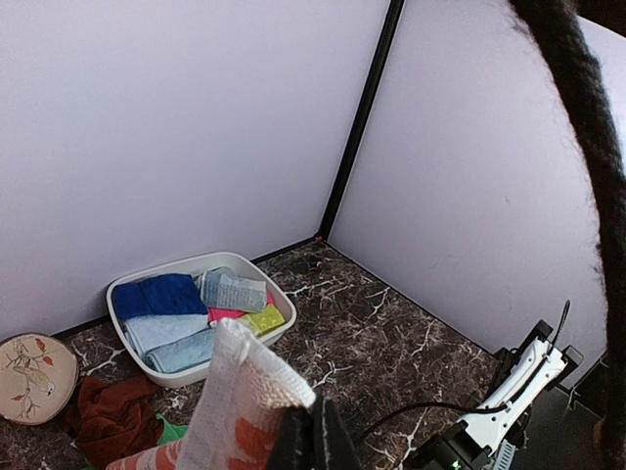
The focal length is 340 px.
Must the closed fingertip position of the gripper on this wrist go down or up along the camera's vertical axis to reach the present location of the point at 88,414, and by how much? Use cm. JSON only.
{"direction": "down", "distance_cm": 19.7}

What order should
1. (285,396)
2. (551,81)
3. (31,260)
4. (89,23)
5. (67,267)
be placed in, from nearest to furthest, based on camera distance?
(285,396) → (89,23) → (31,260) → (67,267) → (551,81)

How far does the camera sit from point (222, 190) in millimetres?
748

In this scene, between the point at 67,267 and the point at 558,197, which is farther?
the point at 558,197

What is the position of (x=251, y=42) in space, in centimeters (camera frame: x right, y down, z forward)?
(-10.5, -38.5, 58.7)

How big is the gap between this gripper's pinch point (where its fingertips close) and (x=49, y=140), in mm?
538

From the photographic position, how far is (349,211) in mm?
1135

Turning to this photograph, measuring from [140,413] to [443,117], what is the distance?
982 mm

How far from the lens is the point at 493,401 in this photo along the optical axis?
1.089 feet

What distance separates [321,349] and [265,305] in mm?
162

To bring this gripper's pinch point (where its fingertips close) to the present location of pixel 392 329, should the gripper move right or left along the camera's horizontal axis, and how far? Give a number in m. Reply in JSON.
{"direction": "right", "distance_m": 0.229}

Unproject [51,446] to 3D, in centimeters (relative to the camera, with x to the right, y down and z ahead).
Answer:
(-40.6, 33.7, 35.5)

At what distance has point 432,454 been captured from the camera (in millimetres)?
305

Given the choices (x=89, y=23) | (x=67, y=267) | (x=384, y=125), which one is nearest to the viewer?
(x=89, y=23)

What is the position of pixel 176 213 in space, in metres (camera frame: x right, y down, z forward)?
(-0.271, -0.047, 0.675)

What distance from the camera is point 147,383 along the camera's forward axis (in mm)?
512

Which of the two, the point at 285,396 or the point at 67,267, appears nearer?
the point at 285,396

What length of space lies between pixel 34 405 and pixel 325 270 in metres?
0.820

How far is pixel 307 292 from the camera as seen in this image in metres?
0.891

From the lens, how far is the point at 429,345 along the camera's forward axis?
818 mm

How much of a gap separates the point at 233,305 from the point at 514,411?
526 mm

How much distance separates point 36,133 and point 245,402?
0.522 metres

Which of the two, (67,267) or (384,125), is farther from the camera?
(384,125)

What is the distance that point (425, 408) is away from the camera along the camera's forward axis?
63.1cm

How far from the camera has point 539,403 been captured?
67.9 cm

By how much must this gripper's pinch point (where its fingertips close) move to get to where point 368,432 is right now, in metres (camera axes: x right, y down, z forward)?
(0.119, 0.319, 0.465)

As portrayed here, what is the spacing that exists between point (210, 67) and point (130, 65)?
0.160m
